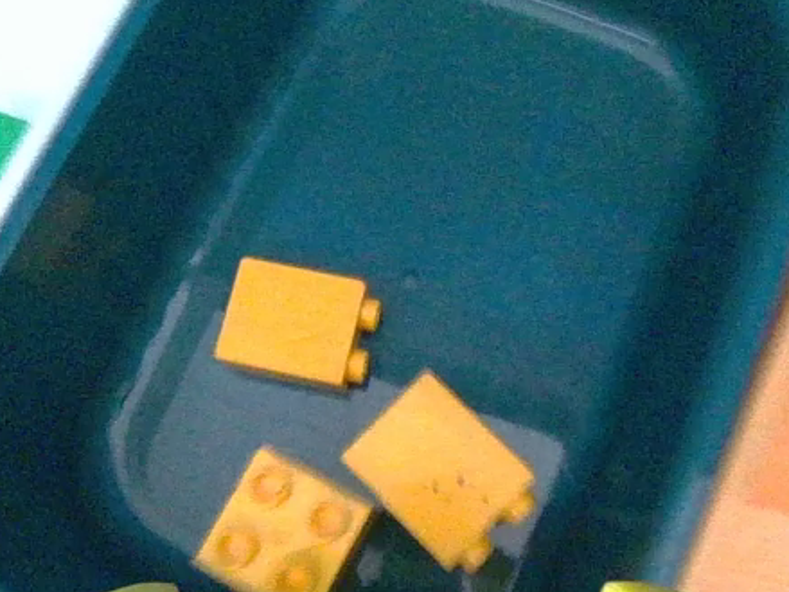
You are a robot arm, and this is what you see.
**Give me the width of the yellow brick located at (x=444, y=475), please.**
3.9 centimeters.

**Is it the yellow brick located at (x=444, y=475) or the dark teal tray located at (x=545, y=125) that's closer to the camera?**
The yellow brick.

